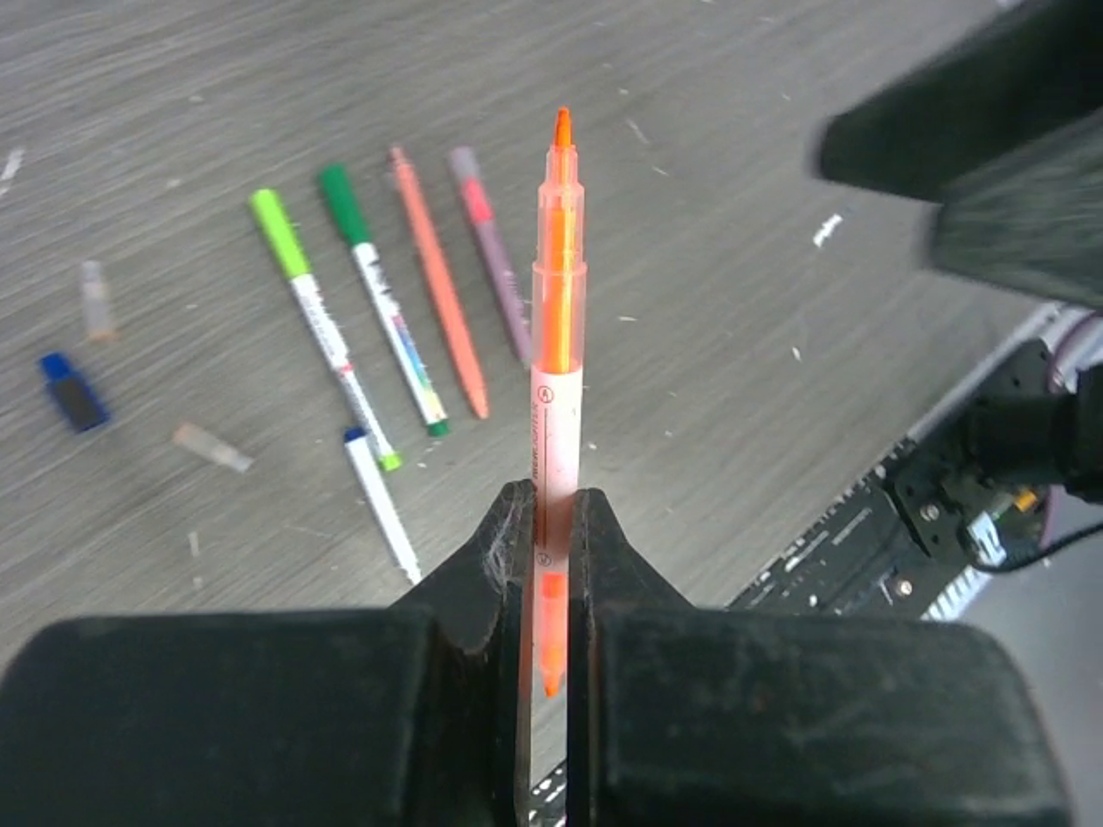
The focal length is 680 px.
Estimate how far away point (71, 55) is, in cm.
29.1
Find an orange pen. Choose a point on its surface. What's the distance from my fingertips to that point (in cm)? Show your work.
Where the fingertips would meet: at (542, 493), depth ≈ 14.9 cm
Orange pen: at (450, 314), depth ≈ 34.0 cm
Ahead = object depth - fingertip depth = 34.0 - 14.9 = 19.1 cm
Right of the fingertips ≈ -4.9 cm
Down from the fingertips ≈ -6.8 cm
Total distance = sqrt(ahead^2 + right^2 + down^2) = sqrt(19.1^2 + (-4.9)^2 + (-6.8)^2) = 20.9 cm
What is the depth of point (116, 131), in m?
0.30
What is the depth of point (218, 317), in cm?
30.7
